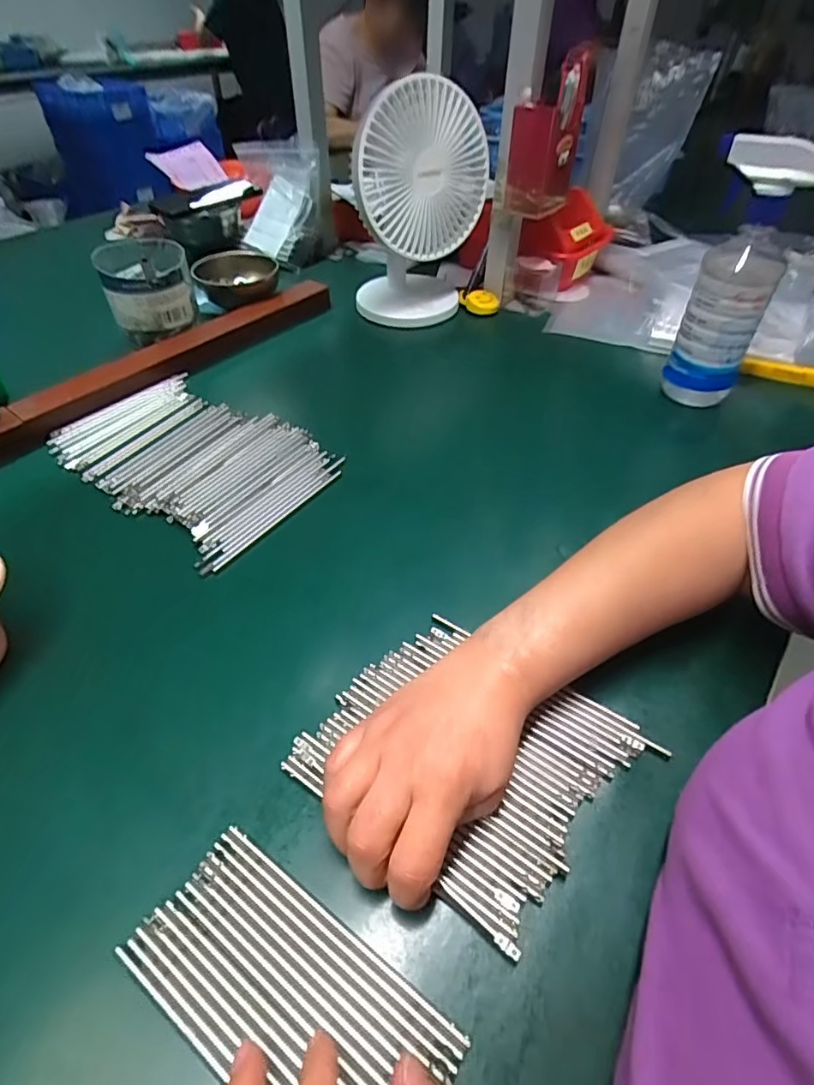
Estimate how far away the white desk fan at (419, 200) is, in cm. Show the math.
Opposite edges: (415, 73), (415, 329)
Physical span ≈ 30.5 cm
Span in the image = 329 − 73 = 256 px
Focal length ≈ 540 px
Depth = focal length × physical span / span in the image = 540 × 30.5 / 256 = 64.3 cm
